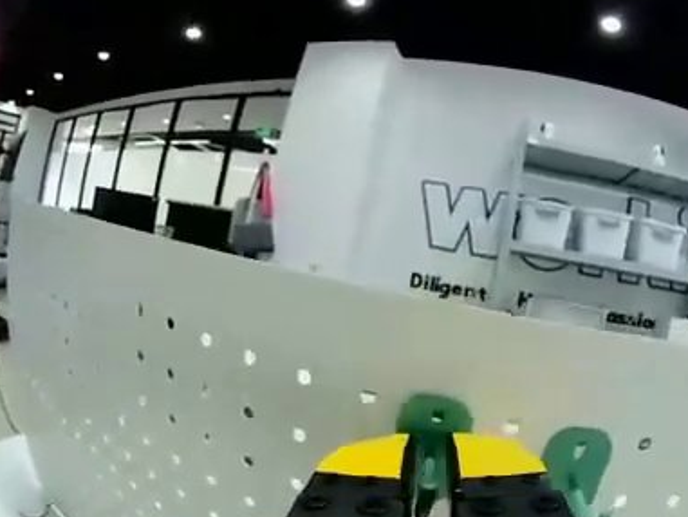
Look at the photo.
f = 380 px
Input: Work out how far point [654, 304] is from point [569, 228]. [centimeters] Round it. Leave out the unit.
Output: 92
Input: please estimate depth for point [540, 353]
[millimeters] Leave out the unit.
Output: 108
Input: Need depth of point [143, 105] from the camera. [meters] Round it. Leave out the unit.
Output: 4.52
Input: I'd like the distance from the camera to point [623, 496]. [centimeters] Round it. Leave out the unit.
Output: 9
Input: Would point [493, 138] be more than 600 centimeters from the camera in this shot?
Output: Nope
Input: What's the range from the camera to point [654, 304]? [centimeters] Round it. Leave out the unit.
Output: 188
